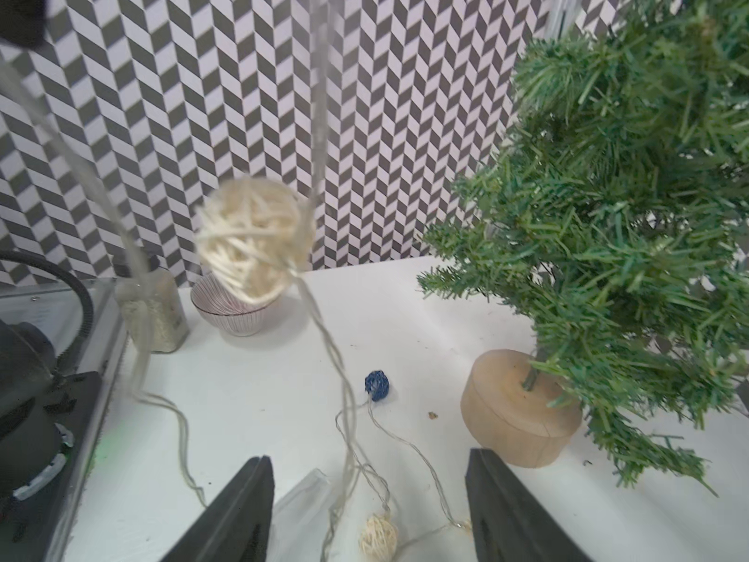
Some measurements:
- the jar at [155, 306] along-axis offset from the fingertips (millimetres): 243
- lateral correction for the jar at [155, 306] (millimetres; count right as positive): -201
